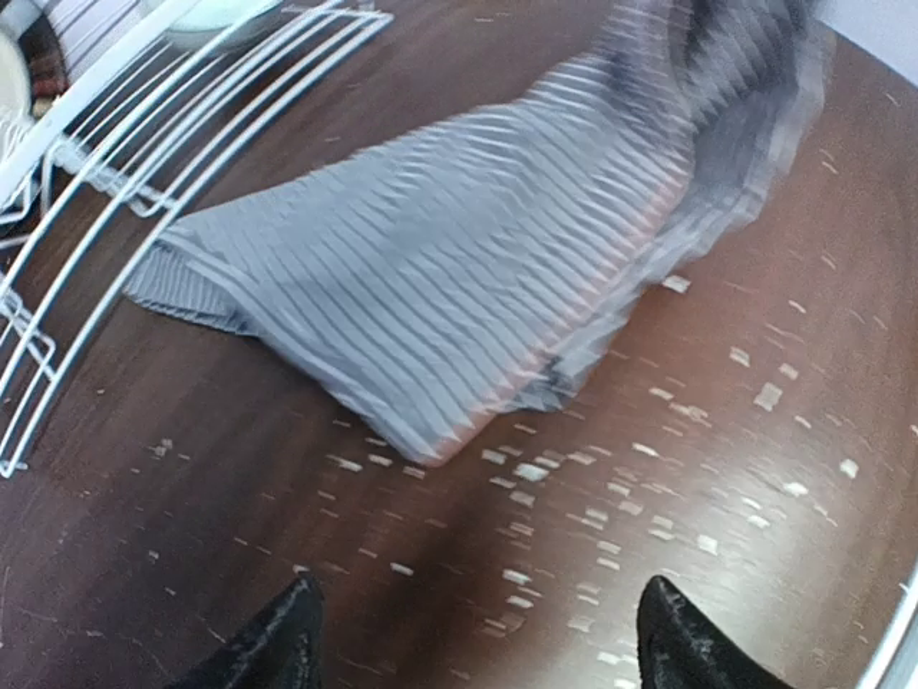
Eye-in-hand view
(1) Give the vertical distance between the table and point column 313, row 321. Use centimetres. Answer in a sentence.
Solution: Its height is 3.0 centimetres.
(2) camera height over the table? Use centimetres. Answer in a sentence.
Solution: The camera is at 18.2 centimetres.
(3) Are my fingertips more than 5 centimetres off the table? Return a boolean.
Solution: True
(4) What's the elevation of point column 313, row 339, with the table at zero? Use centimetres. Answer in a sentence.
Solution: It's 3.1 centimetres up.
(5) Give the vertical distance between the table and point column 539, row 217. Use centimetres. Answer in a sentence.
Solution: It's 1.7 centimetres up.
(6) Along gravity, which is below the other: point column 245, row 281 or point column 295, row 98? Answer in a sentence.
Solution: Point column 295, row 98 is lower.
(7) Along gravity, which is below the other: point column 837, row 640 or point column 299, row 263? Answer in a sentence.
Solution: Point column 837, row 640 is lower.
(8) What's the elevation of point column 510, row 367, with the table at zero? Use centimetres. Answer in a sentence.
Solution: Its height is 1.8 centimetres.
